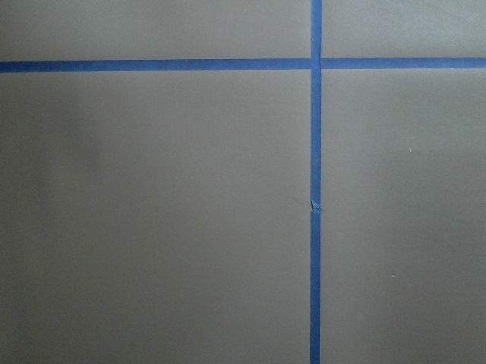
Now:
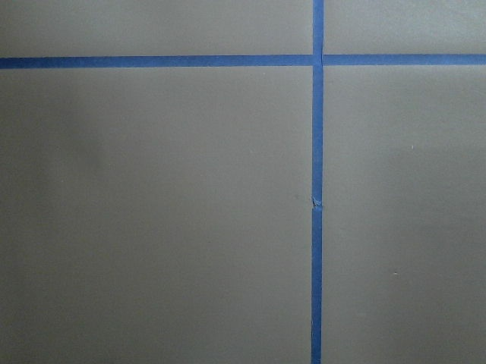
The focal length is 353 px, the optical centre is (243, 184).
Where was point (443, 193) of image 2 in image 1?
[441, 196]
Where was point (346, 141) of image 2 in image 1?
[344, 144]
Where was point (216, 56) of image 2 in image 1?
[214, 60]
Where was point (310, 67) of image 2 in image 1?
[309, 71]
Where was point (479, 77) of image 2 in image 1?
[477, 81]
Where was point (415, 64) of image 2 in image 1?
[413, 68]
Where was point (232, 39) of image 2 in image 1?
[231, 43]
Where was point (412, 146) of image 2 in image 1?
[410, 149]
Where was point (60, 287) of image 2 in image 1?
[60, 290]
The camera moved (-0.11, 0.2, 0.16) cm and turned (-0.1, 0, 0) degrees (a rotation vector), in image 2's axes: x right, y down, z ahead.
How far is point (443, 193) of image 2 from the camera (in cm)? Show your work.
In image 1: (441, 196)
Lens distortion: small
Without the rotation = (441, 196) rotated by (0.1, 0, 0) degrees = (441, 195)
Shift in x = 441 − 443 = -2 px, too small to triangulate
Depth ≈ 33.8 cm
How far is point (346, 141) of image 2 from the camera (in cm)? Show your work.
In image 1: (344, 144)
Lens distortion: small
Without the rotation = (344, 144) rotated by (0.1, 0, 0) degrees = (344, 143)
Shift in x = 344 − 346 = -2 px, too small to triangulate
Depth ≈ 33.3 cm
